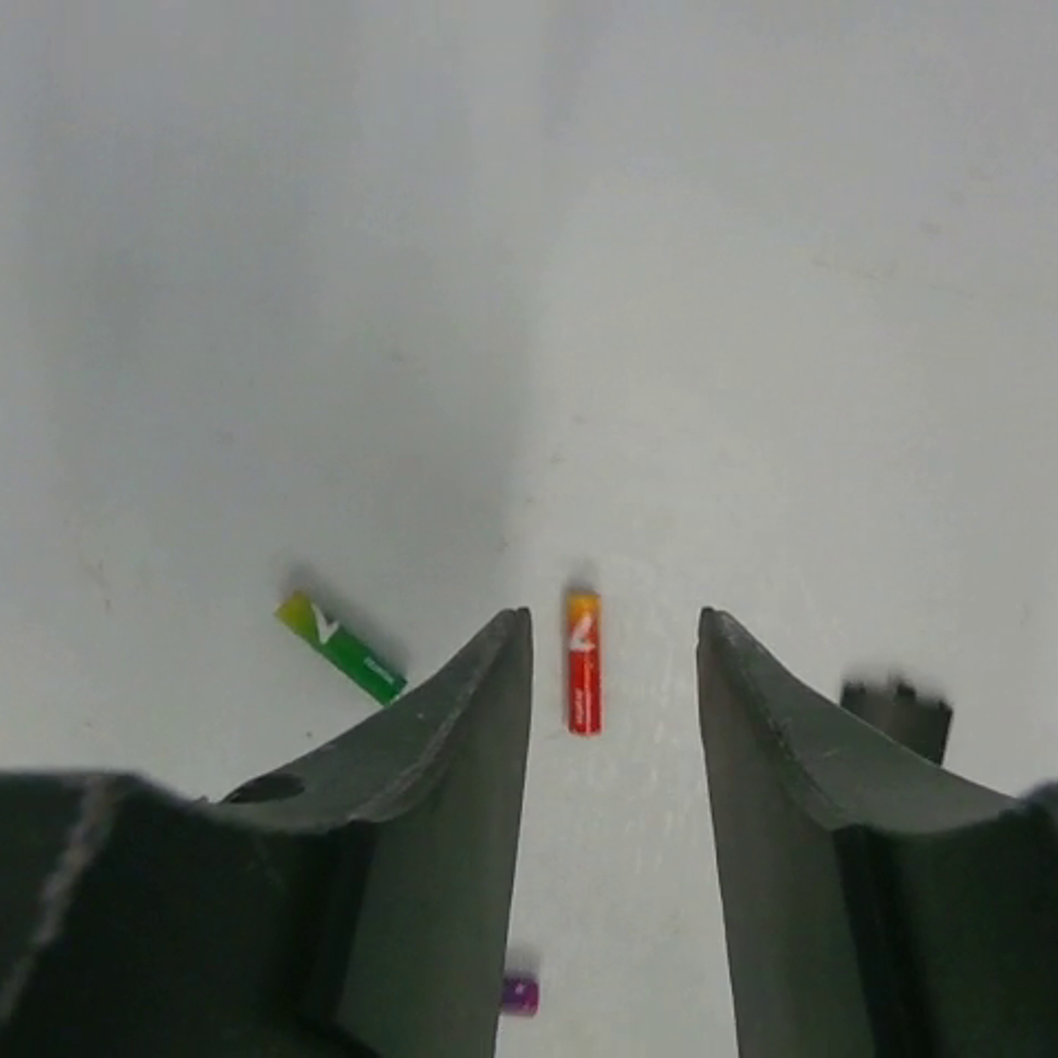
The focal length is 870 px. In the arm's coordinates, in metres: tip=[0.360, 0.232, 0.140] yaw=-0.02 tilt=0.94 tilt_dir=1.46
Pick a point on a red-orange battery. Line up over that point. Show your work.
Red-orange battery: pixel (583, 605)
Spot straight below the gripper: (573, 607)
Offset right in the picture: about 0.003 m
Offset up in the picture: about 0.001 m
Picture right, in the arm's axes = (cos(yaw), sin(yaw)) = (cos(-0.02), sin(-0.02)) = (1.000, -0.020)
Picture up, in the arm's axes = (-sin(yaw), cos(yaw)) = (0.020, 1.000)
Move = offset right * picture right + offset up * picture up = 0.003 * (1.000, -0.020) + 0.001 * (0.020, 1.000) = (0.003, 0.001) m
New position = tip + move = (0.360, 0.232) + (0.003, 0.001) = (0.363, 0.233) m
Length of the move = sqrt(0.003^2 + 0.001^2) = 0.003 m
Lined up already (within 0.02 m)? 0.003 < 0.02, so yes
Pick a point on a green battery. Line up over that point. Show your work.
Green battery: pixel (325, 633)
Spot straight below the gripper: (573, 607)
Offset right in the picture: about -0.073 m
Offset up in the picture: about -0.007 m
Picture right, in the arm's axes = (cos(yaw), sin(yaw)) = (cos(-0.02), sin(-0.02)) = (1.000, -0.020)
Picture up, in the arm's axes = (-sin(yaw), cos(yaw)) = (0.020, 1.000)
Move = offset right * picture right + offset up * picture up = -0.073 * (1.000, -0.020) + (-0.007) * (0.020, 1.000) = (-0.073, -0.006) m
New position = tip + move = (0.360, 0.232) + (-0.073, -0.006) = (0.287, 0.226) m
Length of the move = sqrt((-0.073)^2 + (-0.006)^2) = 0.073 m
Lined up already (within 0.02 m)? 0.073 >= 0.02, so no
